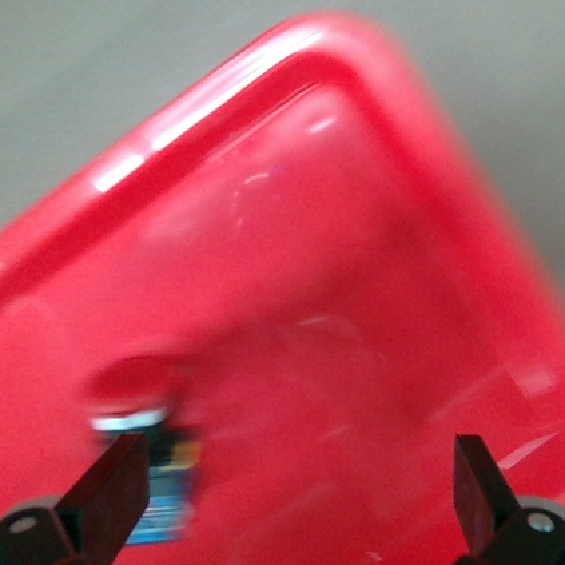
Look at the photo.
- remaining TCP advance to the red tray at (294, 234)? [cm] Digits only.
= 8.2
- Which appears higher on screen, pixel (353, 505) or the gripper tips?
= the gripper tips
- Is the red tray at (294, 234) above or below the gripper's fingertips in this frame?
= above
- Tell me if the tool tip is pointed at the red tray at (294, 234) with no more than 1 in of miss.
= no
